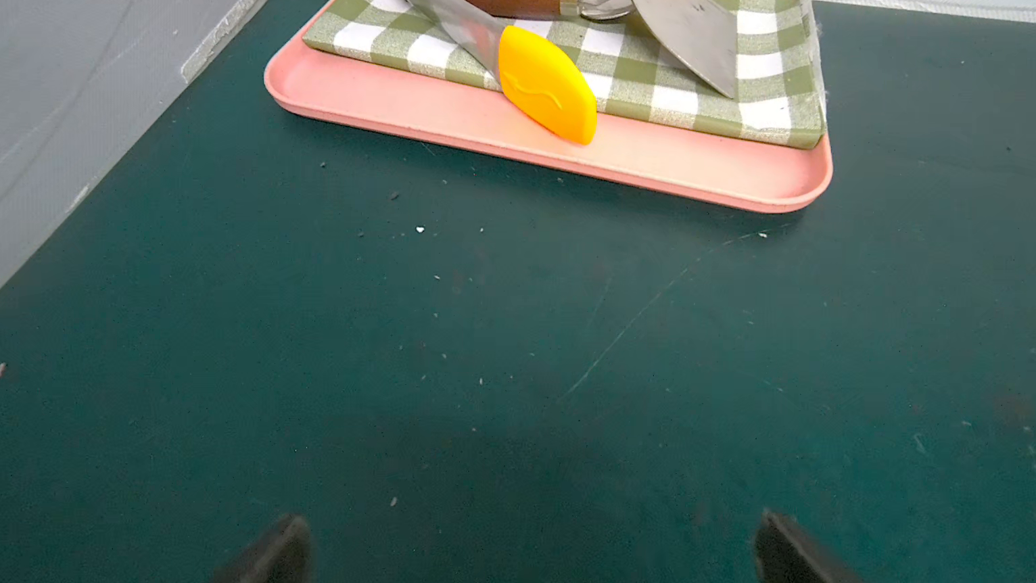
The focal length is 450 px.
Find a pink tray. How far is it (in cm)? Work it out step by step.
Position in the image: (721, 170)
Endpoints: (273, 56), (825, 186)
Apparent size = √((825 − 273)² + (186 − 56)²) = 567 px
Actual size ≈ 30.3 cm
Depth = focal length × actual size ÷ apparent size = 450 × 30.3 ÷ 567 = 24.0 cm
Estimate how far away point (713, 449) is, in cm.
15.8
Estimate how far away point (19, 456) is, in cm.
15.5
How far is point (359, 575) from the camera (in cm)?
13.6
